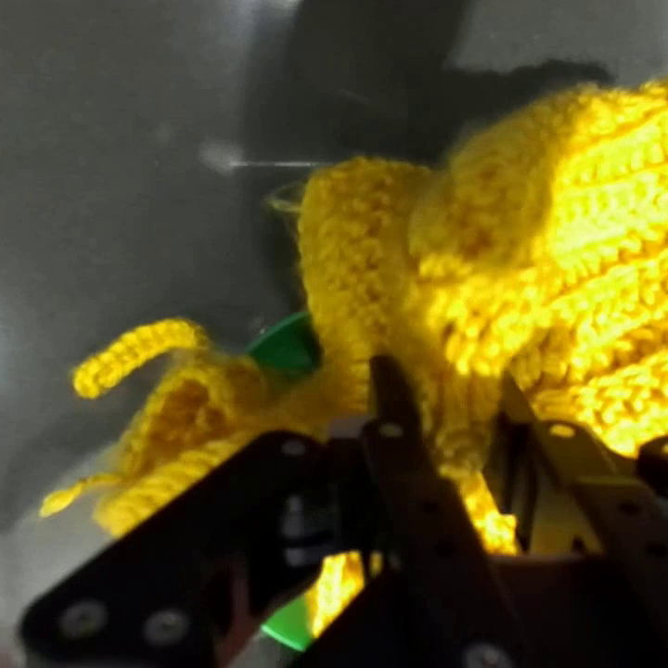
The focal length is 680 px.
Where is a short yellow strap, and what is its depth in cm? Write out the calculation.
Pixel: (168, 335)
Edges: (73, 382), (198, 325)
Apparent span = sqrt((198 - 73)^2 + (382 - 325)^2) = 137 px
Real span: about 5.0 cm
Depth = focal length * real span / apparent span = 680 * 5.0 / 137 = 24.8 cm
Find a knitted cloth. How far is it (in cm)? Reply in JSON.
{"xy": [572, 265], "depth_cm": 16.5}
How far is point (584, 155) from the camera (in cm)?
16.1
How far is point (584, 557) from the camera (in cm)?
9.7
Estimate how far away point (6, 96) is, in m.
0.227
